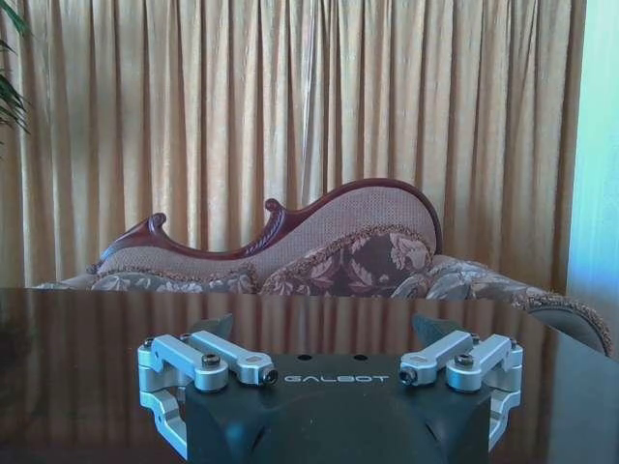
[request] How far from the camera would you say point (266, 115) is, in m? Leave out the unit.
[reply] 2.309
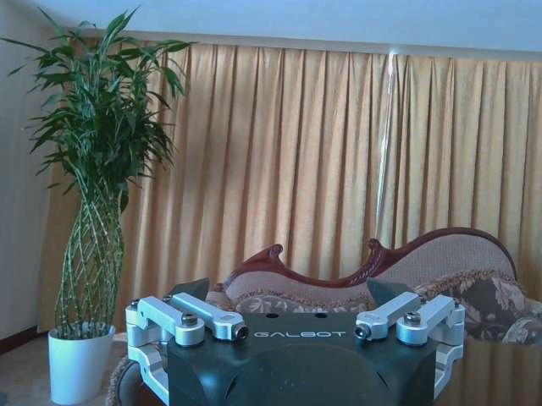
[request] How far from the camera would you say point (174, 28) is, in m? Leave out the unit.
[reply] 2.281
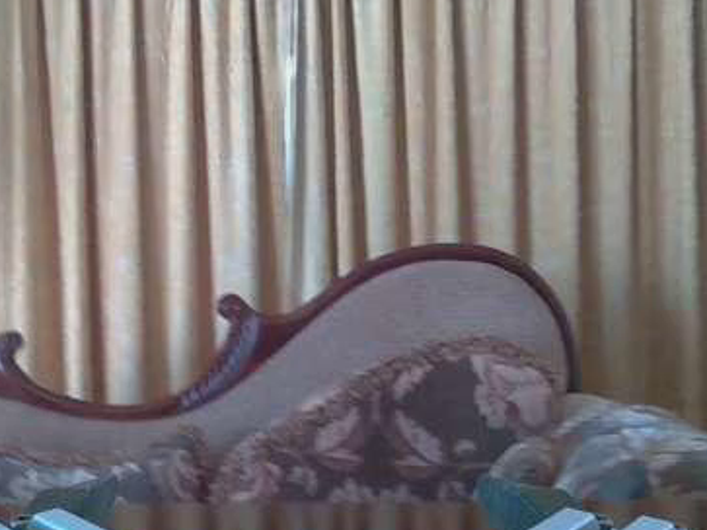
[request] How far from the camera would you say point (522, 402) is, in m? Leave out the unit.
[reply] 1.556
